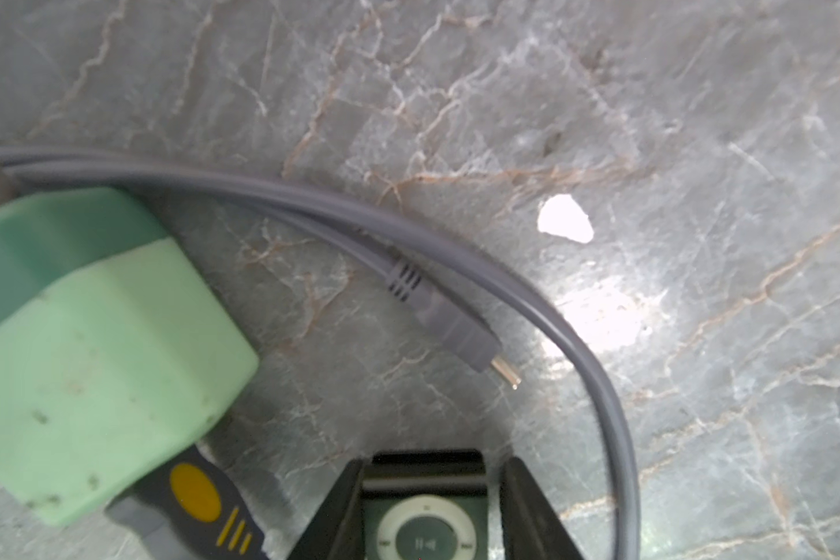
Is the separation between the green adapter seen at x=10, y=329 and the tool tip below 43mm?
no
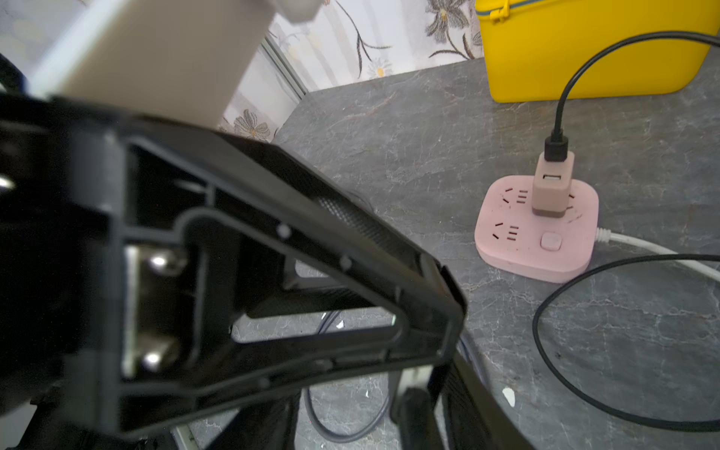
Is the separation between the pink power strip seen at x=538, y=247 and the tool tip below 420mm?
yes
